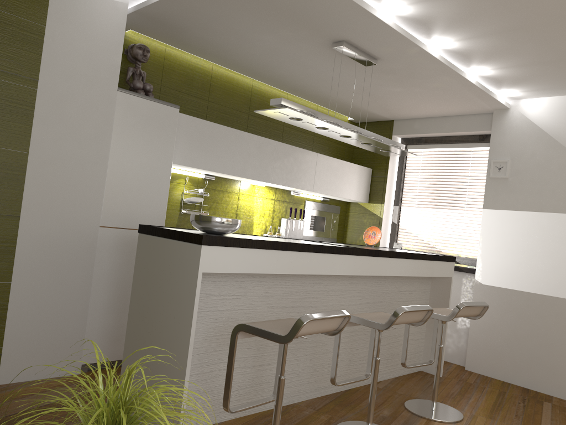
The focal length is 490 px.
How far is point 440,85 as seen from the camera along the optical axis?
14.7 ft

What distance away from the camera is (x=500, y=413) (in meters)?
3.77

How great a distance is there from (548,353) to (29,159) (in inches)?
180

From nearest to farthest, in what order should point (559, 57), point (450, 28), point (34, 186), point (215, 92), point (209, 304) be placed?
point (209, 304), point (34, 186), point (450, 28), point (559, 57), point (215, 92)

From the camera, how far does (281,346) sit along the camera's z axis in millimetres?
2692

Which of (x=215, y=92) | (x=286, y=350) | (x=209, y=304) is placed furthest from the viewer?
(x=215, y=92)

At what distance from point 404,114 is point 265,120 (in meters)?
1.66

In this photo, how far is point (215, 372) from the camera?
115 inches

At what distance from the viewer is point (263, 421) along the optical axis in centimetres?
306

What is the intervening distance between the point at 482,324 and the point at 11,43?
183 inches

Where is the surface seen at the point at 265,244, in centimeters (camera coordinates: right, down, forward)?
(-10, 19, 286)

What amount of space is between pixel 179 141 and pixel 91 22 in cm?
112

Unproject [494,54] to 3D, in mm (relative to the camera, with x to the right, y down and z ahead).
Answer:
(1655, -1232, 3827)

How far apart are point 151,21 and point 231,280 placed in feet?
7.12

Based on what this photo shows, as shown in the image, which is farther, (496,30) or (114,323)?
(114,323)

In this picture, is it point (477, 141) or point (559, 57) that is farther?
point (477, 141)

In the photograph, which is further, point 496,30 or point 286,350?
point 496,30

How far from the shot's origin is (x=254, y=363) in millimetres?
3150

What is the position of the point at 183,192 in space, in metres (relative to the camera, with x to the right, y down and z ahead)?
(-0.93, -0.18, 4.58)

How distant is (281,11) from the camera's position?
10.9 feet

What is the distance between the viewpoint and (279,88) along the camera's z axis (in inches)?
205

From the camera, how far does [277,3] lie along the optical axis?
3.21 metres

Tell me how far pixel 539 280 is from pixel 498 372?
0.98 meters
